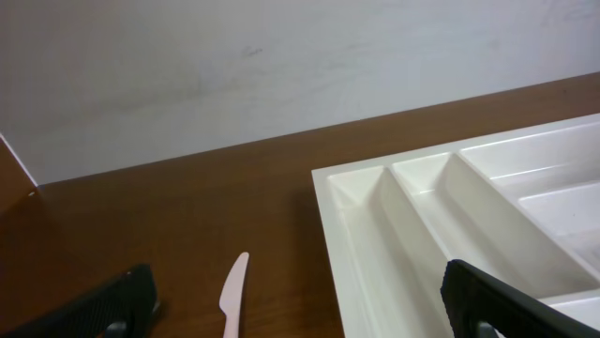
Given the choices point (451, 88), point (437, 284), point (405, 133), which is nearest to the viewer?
point (437, 284)

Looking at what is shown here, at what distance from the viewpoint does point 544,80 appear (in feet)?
2.008

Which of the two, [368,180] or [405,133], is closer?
[368,180]

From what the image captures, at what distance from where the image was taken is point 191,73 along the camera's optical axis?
562 millimetres

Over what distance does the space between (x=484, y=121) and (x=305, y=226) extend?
1.227 ft

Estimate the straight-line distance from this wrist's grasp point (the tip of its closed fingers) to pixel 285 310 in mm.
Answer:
210

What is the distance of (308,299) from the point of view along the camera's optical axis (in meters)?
0.286

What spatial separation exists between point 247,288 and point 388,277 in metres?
0.141

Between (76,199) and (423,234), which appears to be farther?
(76,199)

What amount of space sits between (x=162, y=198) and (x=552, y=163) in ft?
1.838

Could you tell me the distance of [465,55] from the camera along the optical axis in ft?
1.898

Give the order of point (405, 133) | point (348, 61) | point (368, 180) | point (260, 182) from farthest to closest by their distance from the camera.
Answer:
point (348, 61), point (405, 133), point (260, 182), point (368, 180)

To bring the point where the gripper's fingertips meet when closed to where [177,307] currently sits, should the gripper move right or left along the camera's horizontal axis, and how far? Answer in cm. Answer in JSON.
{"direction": "left", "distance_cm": 12.4}

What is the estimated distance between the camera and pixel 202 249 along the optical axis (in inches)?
14.71

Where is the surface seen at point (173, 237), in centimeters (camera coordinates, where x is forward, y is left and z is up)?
(40.7, 17.0, -9.0)

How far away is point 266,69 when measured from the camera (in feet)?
1.857

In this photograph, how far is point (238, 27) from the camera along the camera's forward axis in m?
0.531

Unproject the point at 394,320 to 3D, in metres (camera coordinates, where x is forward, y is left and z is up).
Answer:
(0.254, -0.078, -0.126)

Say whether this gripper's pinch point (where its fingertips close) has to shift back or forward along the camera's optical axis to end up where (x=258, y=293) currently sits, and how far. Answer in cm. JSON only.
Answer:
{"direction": "forward", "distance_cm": 20.8}

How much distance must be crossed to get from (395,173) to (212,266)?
237mm

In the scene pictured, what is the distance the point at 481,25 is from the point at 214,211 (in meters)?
0.573

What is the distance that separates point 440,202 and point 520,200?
0.288ft

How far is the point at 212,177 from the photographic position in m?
0.527

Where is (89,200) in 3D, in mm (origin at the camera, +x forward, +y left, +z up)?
(541, 379, -55)

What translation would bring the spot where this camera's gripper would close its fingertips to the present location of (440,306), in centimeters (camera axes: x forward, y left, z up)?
(15.5, -11.6, -7.9)

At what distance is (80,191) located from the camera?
1.914 feet
